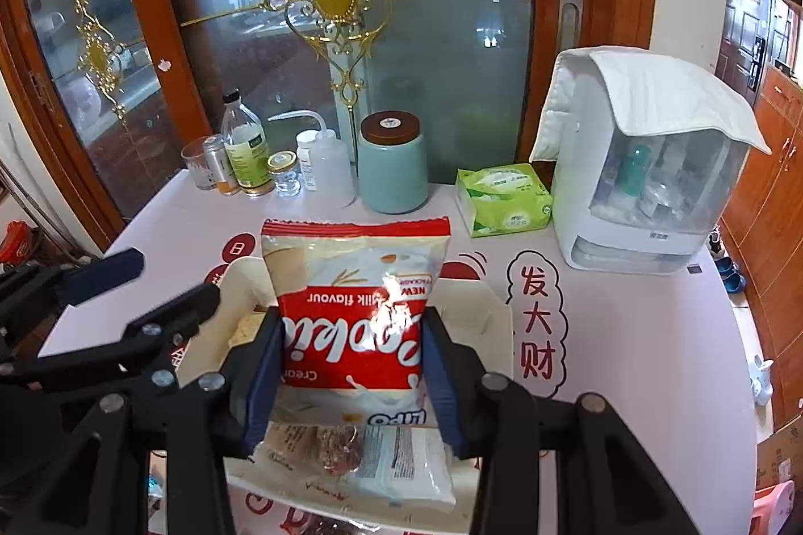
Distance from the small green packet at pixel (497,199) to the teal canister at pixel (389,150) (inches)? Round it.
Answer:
7 in
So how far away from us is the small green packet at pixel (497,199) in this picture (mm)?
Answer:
459 mm
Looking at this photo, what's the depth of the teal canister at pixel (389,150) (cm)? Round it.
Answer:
48 cm
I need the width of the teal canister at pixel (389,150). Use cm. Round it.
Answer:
10 cm
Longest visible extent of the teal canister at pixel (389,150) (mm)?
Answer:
157 mm
